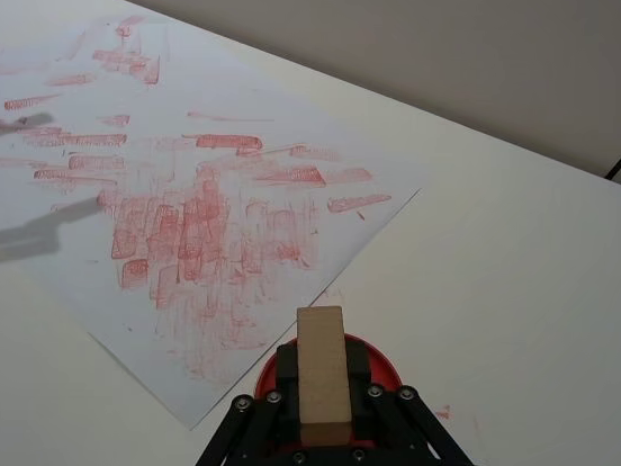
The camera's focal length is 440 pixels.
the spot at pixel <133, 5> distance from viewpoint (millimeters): 385
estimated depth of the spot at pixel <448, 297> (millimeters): 239
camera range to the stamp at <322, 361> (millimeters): 149
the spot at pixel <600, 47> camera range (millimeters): 277
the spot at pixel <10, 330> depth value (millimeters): 198
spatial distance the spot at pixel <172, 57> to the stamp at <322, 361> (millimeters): 287
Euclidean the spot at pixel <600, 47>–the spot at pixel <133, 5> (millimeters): 361
